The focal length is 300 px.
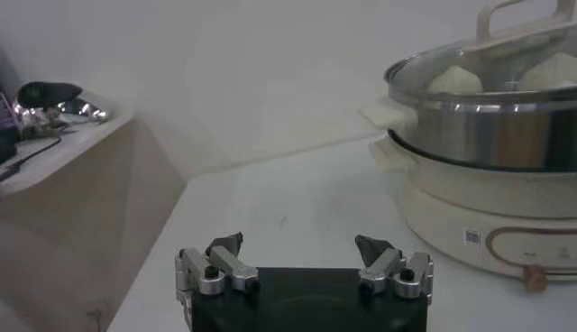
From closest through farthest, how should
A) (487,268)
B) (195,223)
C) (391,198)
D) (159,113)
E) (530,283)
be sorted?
(530,283) → (487,268) → (391,198) → (195,223) → (159,113)

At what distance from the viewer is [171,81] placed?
2.220 ft

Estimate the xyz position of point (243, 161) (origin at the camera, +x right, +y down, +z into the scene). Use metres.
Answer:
(-0.120, -0.014, 0.774)

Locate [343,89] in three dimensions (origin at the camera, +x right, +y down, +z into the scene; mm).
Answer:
(127, -181, 695)

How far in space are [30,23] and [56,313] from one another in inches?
37.00

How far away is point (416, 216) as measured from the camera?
1.316 feet

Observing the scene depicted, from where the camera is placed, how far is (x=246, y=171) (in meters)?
0.732

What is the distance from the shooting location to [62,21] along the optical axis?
614 millimetres

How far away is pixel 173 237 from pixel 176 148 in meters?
0.273

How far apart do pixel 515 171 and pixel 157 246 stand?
21.62 inches

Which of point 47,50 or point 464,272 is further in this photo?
point 47,50

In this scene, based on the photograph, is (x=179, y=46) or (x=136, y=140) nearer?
(x=179, y=46)

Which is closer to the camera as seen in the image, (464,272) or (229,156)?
(464,272)

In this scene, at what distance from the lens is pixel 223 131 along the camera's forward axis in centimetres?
73.5

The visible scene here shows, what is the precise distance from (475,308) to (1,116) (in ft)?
3.078

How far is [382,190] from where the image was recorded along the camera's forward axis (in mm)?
536

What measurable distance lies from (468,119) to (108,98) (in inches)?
28.75

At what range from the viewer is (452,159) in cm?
29.9

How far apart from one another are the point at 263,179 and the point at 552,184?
1.660ft

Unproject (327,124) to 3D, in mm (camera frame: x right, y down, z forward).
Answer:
(93, -106, 732)

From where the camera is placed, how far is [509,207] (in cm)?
29.0

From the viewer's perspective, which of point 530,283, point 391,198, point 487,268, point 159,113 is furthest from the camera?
point 159,113

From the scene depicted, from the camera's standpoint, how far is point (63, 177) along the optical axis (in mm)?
777
